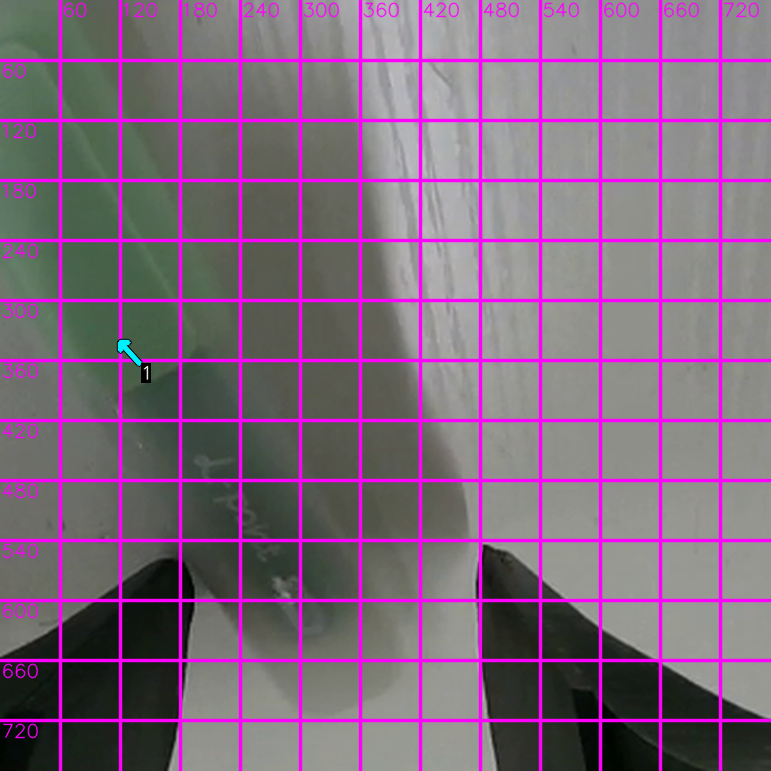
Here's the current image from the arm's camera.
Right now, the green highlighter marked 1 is 5 centimetres from the gripper tips.
